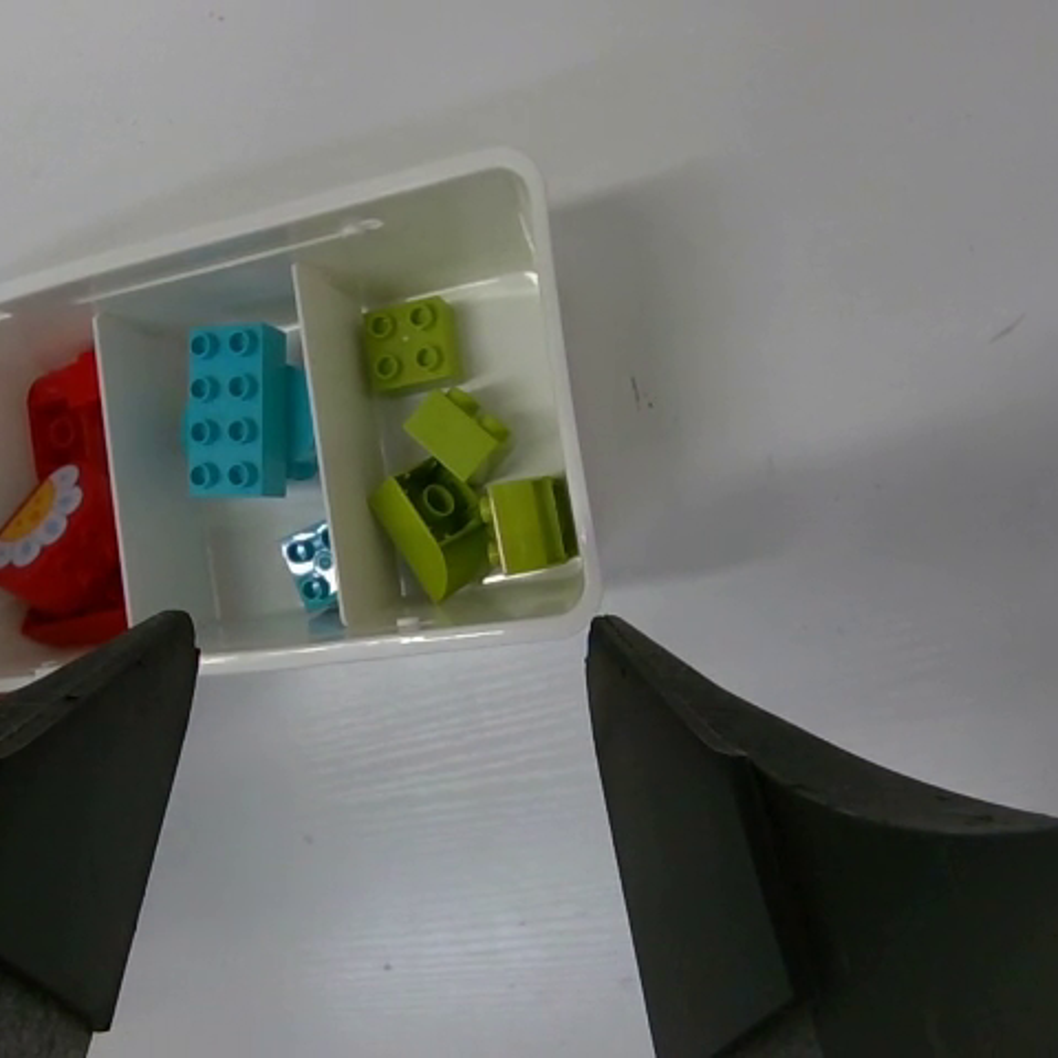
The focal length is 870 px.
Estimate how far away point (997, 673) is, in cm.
29.2
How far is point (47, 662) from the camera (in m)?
0.345
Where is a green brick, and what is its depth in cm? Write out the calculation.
Pixel: (525, 512)
Edge pixels: (521, 481), (535, 570)
Apparent size = sqrt((535 - 521)**2 + (570 - 481)**2) = 90 px
True size ~ 3.1 cm
Distance from the camera = focal length * true size / apparent size = 870 * 3.1 / 90 = 30.0 cm
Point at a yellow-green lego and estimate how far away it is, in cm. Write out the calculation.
Pixel: (452, 428)
Edge pixels: (422, 401), (494, 462)
Apparent size = sqrt((494 - 422)**2 + (462 - 401)**2) = 94 px
True size ~ 3.4 cm
Distance from the camera = focal length * true size / apparent size = 870 * 3.4 / 94 = 31.5 cm
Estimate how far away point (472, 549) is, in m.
0.321
